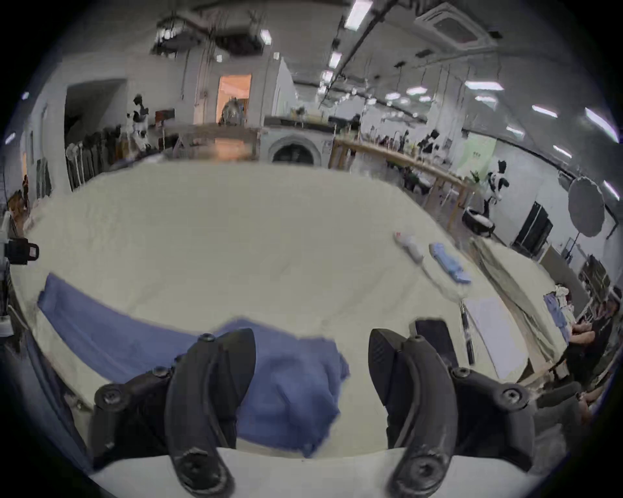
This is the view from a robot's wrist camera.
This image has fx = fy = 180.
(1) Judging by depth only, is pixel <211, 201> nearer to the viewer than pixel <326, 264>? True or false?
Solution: False
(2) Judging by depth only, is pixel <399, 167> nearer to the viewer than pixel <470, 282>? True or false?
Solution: False
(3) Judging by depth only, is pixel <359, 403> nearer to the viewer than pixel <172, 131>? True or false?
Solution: True
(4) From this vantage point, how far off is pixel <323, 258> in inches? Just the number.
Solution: 15.3
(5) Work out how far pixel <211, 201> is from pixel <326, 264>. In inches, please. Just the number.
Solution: 16.2
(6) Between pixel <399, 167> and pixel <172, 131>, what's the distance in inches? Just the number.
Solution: 251.3
